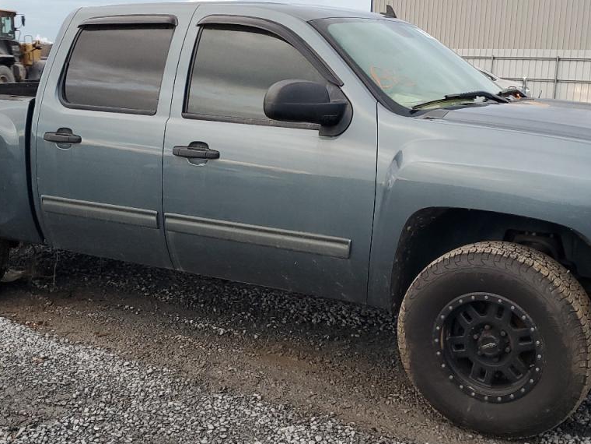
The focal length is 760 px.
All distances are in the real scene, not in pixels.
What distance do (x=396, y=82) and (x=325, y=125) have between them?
0.51m

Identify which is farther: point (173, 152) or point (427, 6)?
point (427, 6)

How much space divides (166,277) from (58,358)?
1428 mm

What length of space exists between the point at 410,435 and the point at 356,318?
145 centimetres

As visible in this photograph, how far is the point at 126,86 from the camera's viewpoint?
164 inches

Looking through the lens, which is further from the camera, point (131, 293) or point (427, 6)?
point (427, 6)

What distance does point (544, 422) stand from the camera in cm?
306

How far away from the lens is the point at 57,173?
14.1 feet

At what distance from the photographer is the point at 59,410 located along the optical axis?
3417 mm

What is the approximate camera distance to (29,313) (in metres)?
4.72

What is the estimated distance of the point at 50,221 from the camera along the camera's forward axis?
14.5 ft

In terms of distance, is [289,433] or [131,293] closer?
[289,433]

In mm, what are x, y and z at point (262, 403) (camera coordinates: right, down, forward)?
(-152, 835, 3507)

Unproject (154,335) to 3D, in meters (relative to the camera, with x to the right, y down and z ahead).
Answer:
(-0.80, 0.65, 4.34)

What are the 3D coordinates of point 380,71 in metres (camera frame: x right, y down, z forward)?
(0.41, -0.73, 3.69)

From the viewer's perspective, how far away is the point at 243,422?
3.32 meters

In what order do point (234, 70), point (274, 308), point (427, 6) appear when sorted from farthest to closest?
point (427, 6) > point (274, 308) > point (234, 70)

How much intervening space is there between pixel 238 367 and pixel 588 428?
169 centimetres

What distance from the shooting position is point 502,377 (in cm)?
314

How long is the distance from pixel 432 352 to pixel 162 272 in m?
2.76

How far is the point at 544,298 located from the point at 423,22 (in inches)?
1259

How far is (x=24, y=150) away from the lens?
441cm

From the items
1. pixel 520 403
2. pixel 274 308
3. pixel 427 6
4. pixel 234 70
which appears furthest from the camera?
pixel 427 6
